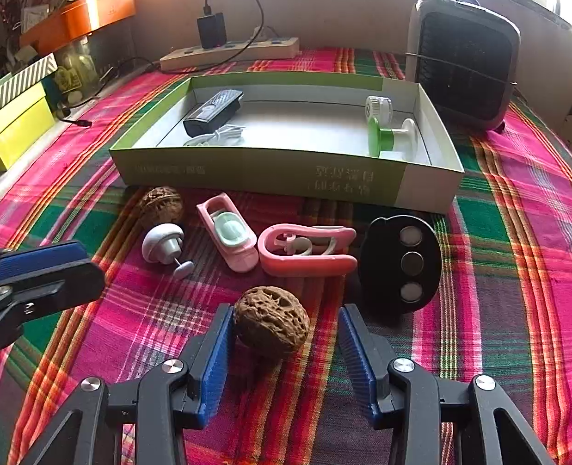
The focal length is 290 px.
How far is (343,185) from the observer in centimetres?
16.5

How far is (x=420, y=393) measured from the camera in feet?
0.202

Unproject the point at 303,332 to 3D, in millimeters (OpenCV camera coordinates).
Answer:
(7, 40, 108)

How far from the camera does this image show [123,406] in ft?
0.193

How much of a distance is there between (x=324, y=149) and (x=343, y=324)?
146 millimetres

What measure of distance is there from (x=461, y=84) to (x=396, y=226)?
20.2 cm

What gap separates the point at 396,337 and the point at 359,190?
0.088 meters

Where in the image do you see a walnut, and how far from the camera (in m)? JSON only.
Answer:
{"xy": [272, 323], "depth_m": 0.103}

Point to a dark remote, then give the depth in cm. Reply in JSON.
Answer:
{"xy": [213, 112], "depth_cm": 22.3}

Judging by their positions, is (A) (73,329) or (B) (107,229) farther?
(B) (107,229)

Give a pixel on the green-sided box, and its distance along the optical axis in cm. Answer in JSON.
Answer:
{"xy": [287, 170], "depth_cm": 16.4}

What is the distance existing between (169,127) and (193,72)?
23.0 cm

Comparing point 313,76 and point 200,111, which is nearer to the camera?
point 200,111

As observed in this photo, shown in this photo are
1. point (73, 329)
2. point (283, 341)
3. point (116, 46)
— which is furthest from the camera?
point (116, 46)

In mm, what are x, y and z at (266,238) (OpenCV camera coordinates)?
(-9, 3, 138)

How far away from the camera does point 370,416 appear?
0.064 metres

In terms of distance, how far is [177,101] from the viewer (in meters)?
0.252

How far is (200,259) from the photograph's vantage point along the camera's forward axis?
15.3 centimetres

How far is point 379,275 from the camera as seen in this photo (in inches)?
4.97

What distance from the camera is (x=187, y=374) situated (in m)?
0.072
